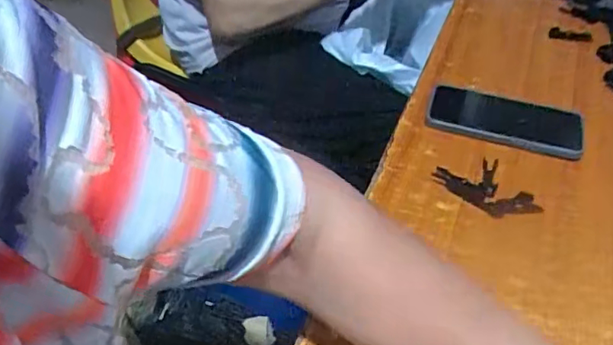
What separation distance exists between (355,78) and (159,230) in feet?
2.34

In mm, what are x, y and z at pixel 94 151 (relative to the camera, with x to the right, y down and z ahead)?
(-84, -8, 209)

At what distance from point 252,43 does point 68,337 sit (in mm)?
686

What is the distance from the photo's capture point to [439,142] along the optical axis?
596 mm

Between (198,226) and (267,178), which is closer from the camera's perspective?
(198,226)

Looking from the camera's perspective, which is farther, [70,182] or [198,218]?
[198,218]

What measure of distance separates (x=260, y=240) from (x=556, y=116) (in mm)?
485

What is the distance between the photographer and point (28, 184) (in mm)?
194

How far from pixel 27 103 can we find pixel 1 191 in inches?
1.33

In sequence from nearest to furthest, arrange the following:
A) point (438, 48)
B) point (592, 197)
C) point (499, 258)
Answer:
point (499, 258) < point (592, 197) < point (438, 48)

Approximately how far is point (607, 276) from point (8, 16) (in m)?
0.51

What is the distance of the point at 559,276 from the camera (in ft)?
1.58

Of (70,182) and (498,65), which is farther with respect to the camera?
(498,65)

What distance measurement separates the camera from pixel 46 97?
0.634 ft

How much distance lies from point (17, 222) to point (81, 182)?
2.7 cm

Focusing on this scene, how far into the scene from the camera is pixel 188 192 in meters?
0.24

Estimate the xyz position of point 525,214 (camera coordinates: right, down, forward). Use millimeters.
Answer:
(210, 41, 529)

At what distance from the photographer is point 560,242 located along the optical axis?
1.682 ft

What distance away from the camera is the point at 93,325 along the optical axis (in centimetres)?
23.6

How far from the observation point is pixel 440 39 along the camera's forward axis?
80.0cm

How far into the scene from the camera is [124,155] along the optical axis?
0.22 meters

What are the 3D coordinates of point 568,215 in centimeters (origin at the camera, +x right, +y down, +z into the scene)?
(25.9, 4.3, 54.9)

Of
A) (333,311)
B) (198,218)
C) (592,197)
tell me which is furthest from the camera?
(592,197)
